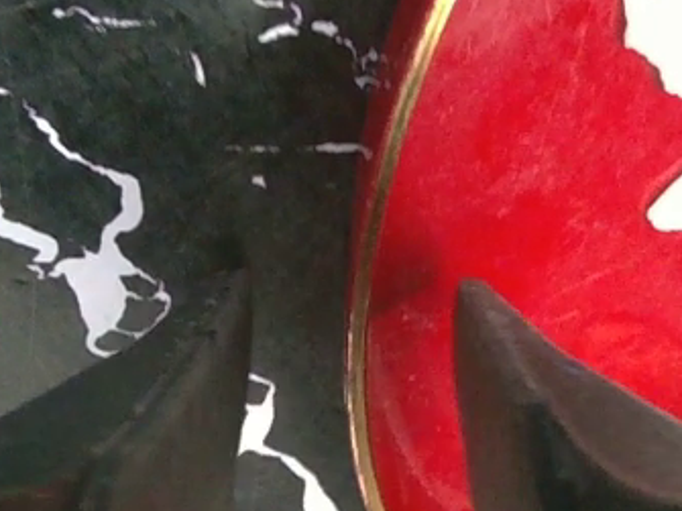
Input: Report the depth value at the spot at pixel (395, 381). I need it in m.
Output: About 0.168 m
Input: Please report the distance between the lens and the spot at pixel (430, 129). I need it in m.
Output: About 0.139 m
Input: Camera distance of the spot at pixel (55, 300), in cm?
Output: About 14.1 cm
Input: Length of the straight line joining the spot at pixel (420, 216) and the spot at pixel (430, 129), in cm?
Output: About 1.7 cm
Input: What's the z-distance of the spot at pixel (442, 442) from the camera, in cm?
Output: About 18.4 cm
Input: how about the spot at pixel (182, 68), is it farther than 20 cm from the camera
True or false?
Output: False
